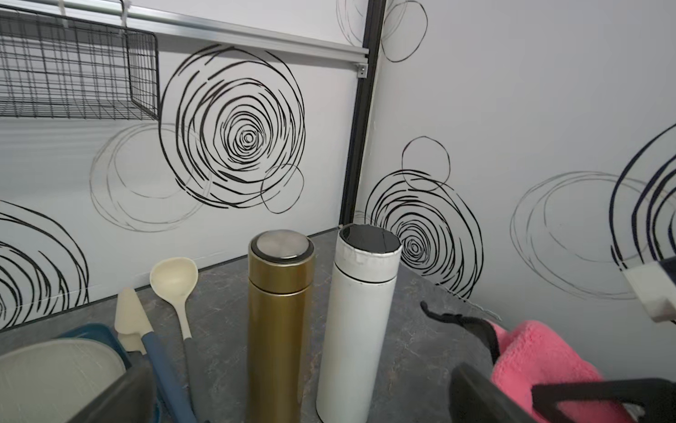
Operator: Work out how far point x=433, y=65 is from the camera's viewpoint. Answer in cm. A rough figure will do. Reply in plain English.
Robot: Approximately 65 cm.
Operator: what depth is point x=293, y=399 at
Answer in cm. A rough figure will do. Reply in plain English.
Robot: Roughly 33 cm.
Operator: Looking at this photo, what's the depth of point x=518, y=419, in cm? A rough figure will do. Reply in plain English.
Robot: It's roughly 8 cm from the lens.
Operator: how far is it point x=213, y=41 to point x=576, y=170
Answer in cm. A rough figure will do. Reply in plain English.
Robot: Around 61 cm.
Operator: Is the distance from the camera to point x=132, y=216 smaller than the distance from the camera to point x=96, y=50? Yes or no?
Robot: No.
